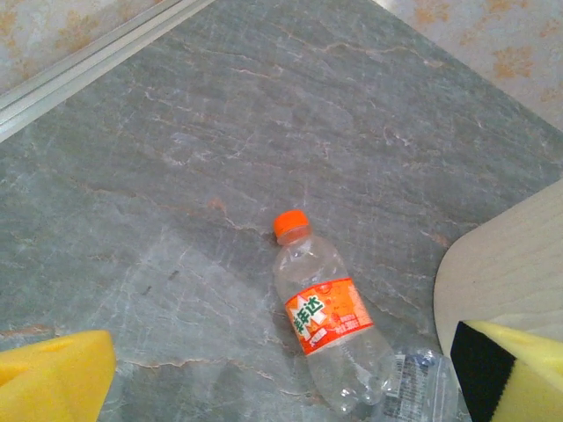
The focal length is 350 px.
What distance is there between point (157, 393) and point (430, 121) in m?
0.426

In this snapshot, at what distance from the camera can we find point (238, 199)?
0.325 metres

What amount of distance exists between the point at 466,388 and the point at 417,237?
0.293m

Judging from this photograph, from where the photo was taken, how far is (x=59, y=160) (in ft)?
0.966

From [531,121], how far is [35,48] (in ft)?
2.120

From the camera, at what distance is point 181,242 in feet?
0.964

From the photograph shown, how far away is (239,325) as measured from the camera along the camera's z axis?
279 mm

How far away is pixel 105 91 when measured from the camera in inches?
13.13

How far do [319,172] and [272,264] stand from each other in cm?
11.4

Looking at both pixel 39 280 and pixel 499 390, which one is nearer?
pixel 499 390

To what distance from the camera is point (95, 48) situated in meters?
0.392

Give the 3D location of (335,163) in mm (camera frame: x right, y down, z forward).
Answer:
(63, -52, 373)

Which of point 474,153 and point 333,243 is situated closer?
point 333,243

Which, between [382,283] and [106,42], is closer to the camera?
[382,283]

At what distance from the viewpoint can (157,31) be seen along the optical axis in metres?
0.390

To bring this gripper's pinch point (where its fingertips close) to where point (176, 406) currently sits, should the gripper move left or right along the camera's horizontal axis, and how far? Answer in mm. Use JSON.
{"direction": "left", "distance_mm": 73}

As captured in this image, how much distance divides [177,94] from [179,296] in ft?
0.677

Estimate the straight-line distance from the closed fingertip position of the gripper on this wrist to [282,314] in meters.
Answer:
0.205

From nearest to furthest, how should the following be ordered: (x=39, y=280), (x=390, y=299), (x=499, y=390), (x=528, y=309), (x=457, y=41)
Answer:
(x=499, y=390) → (x=528, y=309) → (x=39, y=280) → (x=390, y=299) → (x=457, y=41)

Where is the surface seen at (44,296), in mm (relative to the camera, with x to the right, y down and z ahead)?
(-170, 62, 250)

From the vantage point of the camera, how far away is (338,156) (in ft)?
1.244

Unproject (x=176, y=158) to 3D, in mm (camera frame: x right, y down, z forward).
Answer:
(-95, -50, 324)

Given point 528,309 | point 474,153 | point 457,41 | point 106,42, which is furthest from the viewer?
point 457,41

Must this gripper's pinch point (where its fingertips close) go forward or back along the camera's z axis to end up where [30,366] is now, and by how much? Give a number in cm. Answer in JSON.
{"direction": "back", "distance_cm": 2.2}

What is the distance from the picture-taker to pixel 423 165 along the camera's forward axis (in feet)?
1.338

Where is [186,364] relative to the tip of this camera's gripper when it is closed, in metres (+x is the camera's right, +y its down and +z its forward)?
(-0.069, 0.079, 0.163)

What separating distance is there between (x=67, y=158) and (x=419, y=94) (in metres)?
0.421
